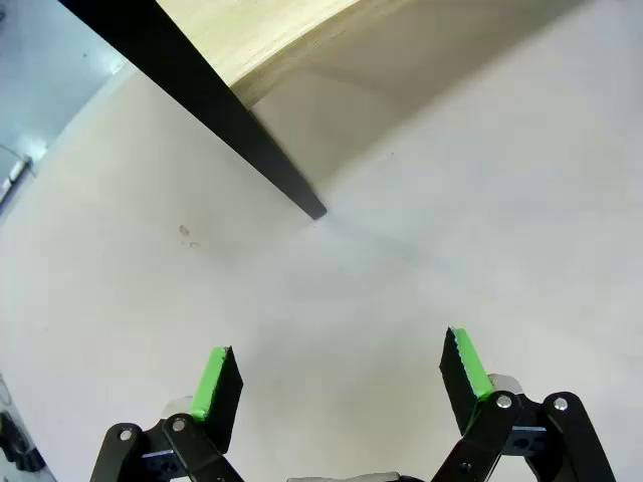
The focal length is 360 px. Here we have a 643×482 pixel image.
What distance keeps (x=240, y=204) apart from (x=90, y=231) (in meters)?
0.140

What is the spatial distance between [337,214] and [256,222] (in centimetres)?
5.5

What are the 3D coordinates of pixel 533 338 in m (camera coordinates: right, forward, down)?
(0.140, 0.216, 0.054)

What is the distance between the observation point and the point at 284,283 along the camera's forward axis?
0.237 metres

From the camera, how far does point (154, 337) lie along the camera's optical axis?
0.797 feet

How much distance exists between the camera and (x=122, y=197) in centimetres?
25.9

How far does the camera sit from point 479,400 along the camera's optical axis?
87 millimetres

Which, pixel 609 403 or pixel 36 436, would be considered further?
pixel 36 436

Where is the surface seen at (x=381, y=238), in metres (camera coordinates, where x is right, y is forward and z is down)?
(0.034, 0.234, -0.014)

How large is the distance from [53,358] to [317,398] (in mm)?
242

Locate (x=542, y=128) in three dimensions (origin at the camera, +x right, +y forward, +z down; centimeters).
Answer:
(16.1, 23.0, -9.9)

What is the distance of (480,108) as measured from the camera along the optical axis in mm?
236

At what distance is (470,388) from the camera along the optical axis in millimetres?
93

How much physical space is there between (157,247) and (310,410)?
0.528ft

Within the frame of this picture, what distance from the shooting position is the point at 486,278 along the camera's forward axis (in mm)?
224

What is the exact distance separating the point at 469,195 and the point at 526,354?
116mm

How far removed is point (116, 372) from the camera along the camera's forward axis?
0.798ft

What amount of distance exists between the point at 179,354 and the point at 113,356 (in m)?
0.064

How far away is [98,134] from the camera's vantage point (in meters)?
0.269

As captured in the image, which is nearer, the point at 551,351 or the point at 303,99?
the point at 551,351
